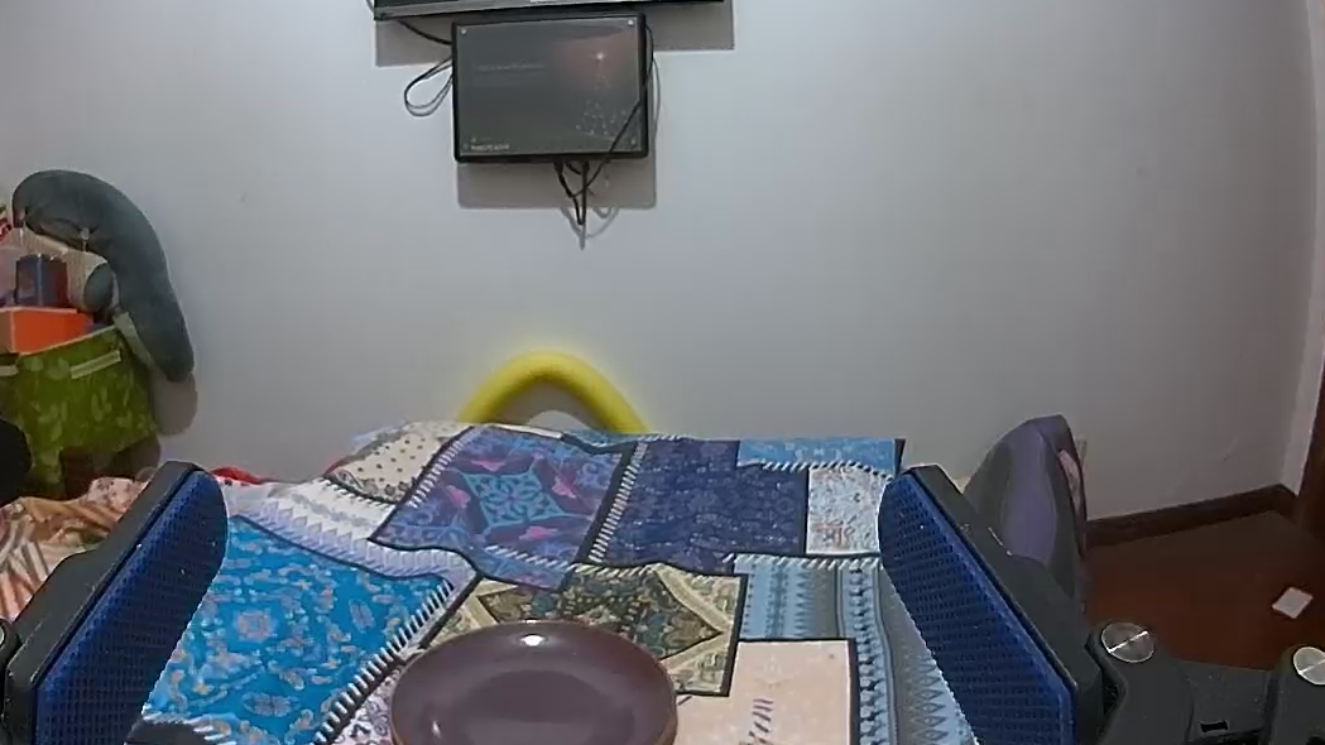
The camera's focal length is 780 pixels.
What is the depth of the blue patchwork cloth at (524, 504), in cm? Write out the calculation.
Real size ≈ 19.2 cm
Endpoints: (423, 473), (592, 525)
Apparent size = √((592 − 423)² + (525 − 473)²) = 177 px
Distance = focal length × real size / apparent size = 780 × 19.2 / 177 = 84.6 cm
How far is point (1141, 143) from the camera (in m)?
1.407
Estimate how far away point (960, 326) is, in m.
1.529
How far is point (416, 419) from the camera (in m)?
1.734
